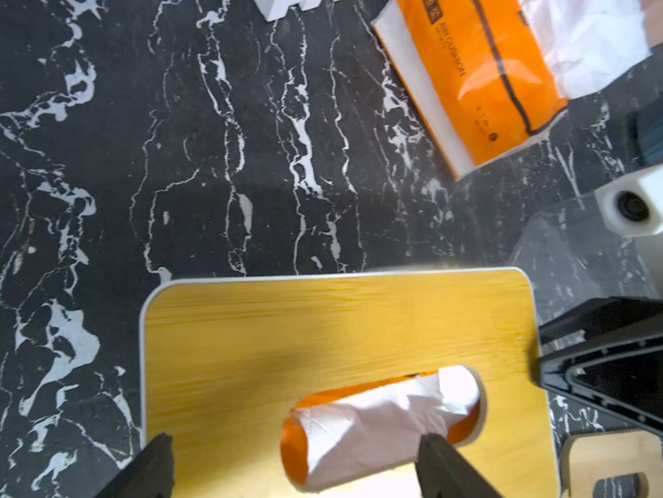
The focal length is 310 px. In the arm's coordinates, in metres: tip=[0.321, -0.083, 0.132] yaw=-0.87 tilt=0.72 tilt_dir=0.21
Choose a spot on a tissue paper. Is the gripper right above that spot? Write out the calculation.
Tissue paper: at (352, 430)
Going straight down, the gripper lands at: (273, 424)
Offset right in the picture ≈ 0.038 m
Offset up in the picture ≈ -0.007 m
Picture right, in the arm's axes = (cos(yaw), sin(yaw)) = (cos(-0.87), sin(-0.87)) = (0.645, -0.764)
Picture up, in the arm's axes = (-sin(yaw), cos(yaw)) = (0.764, 0.645)
Move = offset right · picture right + offset up · picture up = 0.038 · (0.645, -0.764) + (-0.007) · (0.764, 0.645) = (0.019, -0.034) m
Goal = tip + move = (0.321, -0.083) + (0.019, -0.034) = (0.340, -0.117) m
Length of the move = √(0.019² + (-0.034)²) = 0.039 m
Lined up (within 0.02 m)? 0.039 ≥ 0.02, so no
